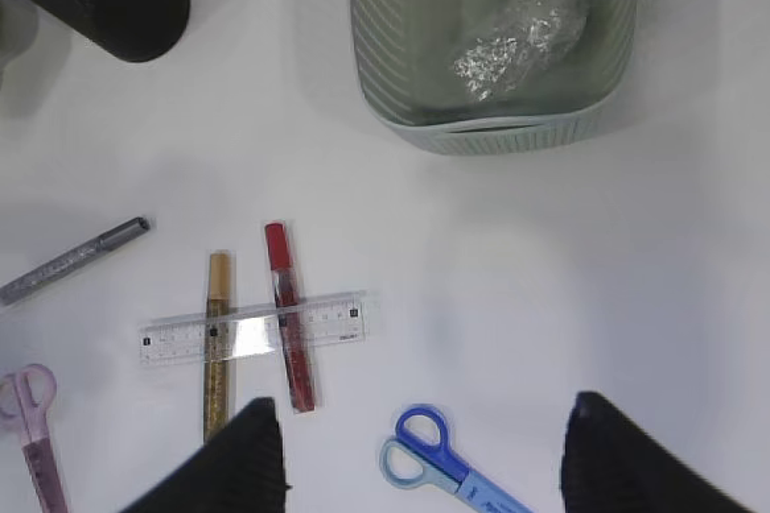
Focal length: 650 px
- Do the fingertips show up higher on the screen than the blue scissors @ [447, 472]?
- Yes.
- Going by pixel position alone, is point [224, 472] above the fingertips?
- No.
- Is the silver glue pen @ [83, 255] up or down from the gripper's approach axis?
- Down.
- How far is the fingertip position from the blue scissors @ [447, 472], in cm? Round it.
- 30 cm.
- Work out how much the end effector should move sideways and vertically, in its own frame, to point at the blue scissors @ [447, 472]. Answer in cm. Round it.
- Right 2 cm, down 21 cm.
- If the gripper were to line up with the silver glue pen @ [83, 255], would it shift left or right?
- Left.
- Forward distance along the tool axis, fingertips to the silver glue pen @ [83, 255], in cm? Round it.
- 35 cm.
